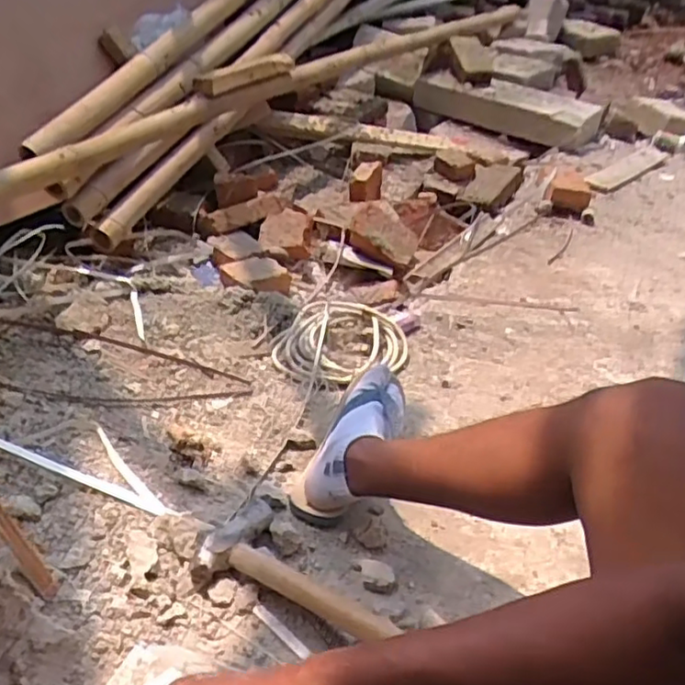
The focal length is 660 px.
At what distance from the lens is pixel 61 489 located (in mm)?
859

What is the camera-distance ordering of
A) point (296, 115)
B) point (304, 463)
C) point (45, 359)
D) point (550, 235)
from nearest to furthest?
point (304, 463) < point (45, 359) < point (550, 235) < point (296, 115)

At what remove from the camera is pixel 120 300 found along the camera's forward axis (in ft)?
3.975

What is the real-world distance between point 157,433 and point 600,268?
3.509 feet

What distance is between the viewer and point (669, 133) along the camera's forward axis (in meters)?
2.449

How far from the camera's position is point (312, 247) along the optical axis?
1537 millimetres

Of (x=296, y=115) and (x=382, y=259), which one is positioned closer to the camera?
(x=382, y=259)

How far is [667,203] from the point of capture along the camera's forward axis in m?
1.792

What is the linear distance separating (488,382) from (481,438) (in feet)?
1.556

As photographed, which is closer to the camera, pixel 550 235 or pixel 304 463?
pixel 304 463

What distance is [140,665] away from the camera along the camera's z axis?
64.8cm

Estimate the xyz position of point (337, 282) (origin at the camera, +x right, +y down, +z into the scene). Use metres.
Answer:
(-0.011, -0.133, 1.444)

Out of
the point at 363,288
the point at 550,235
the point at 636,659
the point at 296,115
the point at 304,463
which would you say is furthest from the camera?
the point at 296,115

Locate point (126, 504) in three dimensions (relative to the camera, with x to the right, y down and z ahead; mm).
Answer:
(-274, 205, 831)

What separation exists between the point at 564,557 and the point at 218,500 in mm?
447

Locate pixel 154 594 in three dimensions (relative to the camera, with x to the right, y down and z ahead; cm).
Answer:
(-21.4, 28.7, 74.6)

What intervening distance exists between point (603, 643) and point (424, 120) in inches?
81.21

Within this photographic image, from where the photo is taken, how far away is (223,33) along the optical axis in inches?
69.30

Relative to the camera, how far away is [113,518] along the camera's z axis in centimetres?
81.7

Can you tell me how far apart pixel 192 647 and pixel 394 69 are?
203.0 cm

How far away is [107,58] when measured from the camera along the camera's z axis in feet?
4.876

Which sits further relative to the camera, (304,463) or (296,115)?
(296,115)

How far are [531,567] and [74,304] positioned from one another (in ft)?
2.832
